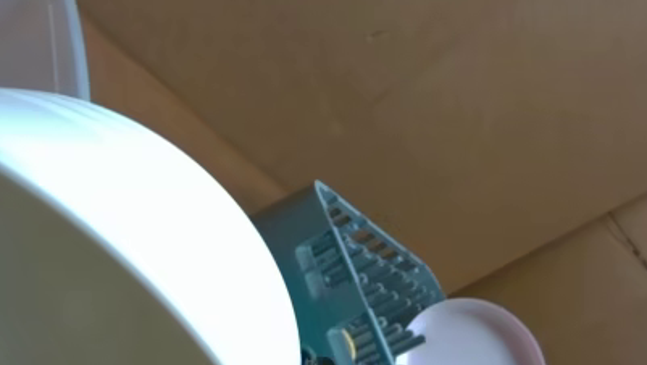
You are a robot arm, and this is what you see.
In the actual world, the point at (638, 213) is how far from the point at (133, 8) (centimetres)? It's about 109.9 cm.
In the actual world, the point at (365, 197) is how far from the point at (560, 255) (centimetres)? It's about 56.6 cm.
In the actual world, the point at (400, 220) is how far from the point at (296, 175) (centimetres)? It's about 25.9 cm.
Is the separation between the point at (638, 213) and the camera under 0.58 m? No
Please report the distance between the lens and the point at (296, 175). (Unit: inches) The camera is 32.1 in from the point at (296, 175).
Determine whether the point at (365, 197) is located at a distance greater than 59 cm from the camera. Yes
